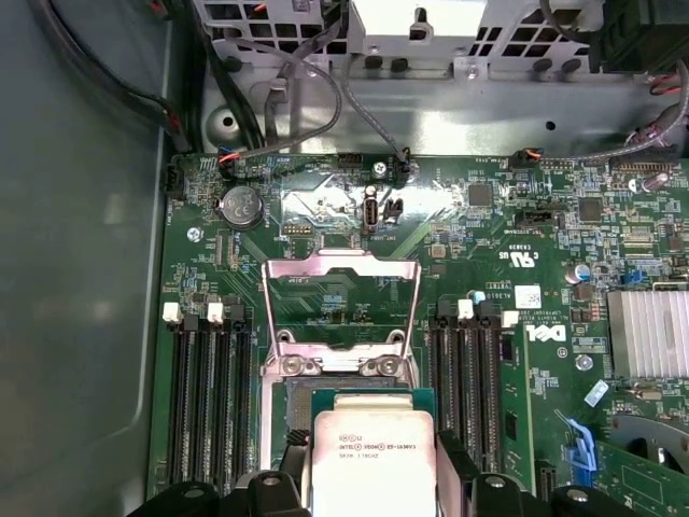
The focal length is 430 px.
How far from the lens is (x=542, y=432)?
0.205 m

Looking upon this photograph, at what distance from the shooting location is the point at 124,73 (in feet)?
0.590

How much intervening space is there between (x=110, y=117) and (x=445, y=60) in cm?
18.0

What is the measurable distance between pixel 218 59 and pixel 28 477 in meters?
0.216

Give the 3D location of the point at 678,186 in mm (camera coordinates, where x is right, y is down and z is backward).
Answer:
(179, -41, -225)

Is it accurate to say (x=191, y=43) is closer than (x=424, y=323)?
No

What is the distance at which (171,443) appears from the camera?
20.0 centimetres

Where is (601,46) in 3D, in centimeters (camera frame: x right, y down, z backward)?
(11.0, -9.3, -18.0)

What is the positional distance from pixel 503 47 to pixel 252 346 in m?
0.209

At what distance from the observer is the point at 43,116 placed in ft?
0.435

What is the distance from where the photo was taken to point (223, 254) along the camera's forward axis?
0.216 meters

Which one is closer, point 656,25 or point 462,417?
point 656,25

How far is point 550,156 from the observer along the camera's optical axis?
0.226 meters

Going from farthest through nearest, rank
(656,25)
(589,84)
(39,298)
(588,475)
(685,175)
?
(589,84) > (685,175) > (588,475) > (656,25) > (39,298)

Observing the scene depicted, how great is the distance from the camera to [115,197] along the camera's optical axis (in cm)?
17.7

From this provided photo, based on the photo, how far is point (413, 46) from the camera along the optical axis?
0.153 meters

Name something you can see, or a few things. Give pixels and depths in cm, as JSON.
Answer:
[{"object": "cpu cover", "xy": [341, 263], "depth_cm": 16.5}]

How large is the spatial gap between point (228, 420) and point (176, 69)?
18.9 centimetres
